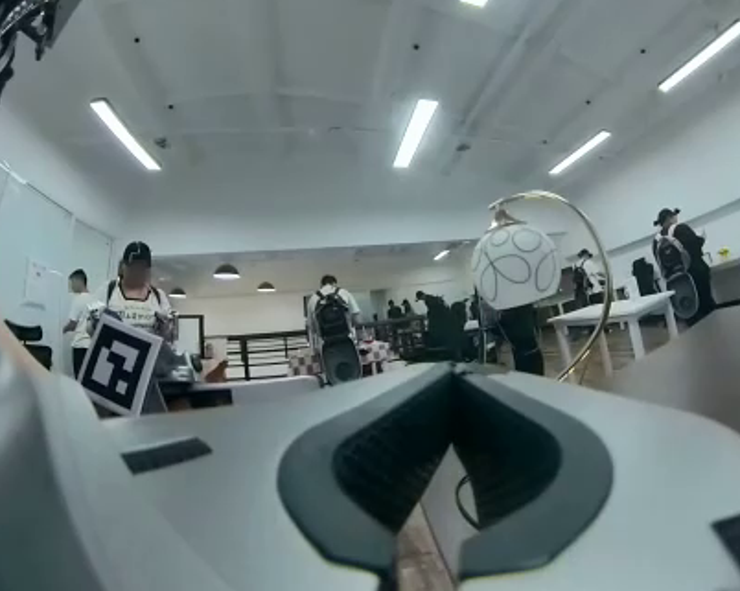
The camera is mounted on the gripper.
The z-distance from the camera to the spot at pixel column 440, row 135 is 3.54 m.
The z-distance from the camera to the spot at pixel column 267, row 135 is 3.64 m.
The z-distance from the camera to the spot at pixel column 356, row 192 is 4.24 m.
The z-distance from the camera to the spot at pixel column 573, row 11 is 1.14 m.
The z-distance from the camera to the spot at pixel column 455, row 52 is 2.11 m.
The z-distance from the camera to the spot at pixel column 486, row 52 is 2.03 m.
